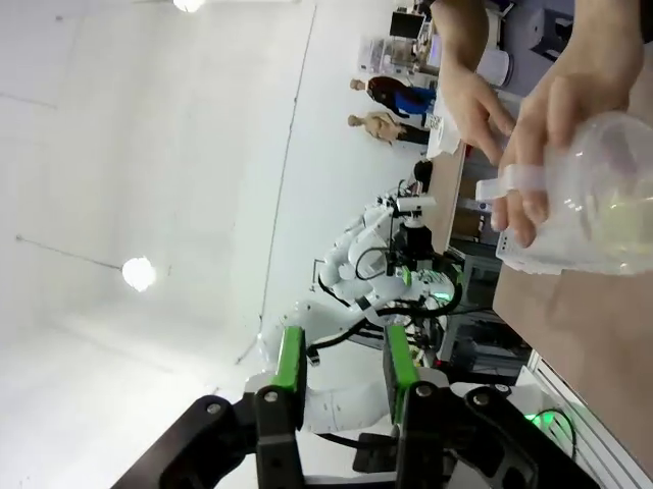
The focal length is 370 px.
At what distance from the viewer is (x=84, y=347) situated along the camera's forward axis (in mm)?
3200

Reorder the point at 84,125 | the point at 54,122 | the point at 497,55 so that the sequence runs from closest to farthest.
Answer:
the point at 497,55, the point at 54,122, the point at 84,125

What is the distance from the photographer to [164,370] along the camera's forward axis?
3290 millimetres

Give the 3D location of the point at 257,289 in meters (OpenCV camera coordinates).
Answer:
(-0.828, 0.495, 4.328)

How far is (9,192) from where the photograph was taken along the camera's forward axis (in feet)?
10.020

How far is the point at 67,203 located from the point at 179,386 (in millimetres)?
2819

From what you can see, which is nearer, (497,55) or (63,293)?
(497,55)

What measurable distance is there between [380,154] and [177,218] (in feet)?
8.297

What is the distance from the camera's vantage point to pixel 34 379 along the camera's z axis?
247.6 centimetres

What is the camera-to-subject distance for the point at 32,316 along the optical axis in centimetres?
355.8

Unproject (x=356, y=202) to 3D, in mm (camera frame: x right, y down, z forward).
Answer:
(332, -520, 4132)

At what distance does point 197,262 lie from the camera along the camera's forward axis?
170.04 inches

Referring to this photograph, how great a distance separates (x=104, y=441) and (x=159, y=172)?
313.8 centimetres

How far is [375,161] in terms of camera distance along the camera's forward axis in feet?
13.325

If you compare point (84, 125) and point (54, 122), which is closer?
point (54, 122)

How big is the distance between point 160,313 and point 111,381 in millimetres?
1580

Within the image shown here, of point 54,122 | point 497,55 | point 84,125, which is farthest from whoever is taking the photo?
point 84,125

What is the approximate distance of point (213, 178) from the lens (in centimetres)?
415.7

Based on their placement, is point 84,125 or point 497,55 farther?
point 84,125

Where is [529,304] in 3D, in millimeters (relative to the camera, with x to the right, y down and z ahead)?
(458, 127, 746)

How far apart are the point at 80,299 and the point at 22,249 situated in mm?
1150

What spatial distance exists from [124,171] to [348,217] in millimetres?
2883

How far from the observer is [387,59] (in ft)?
13.028
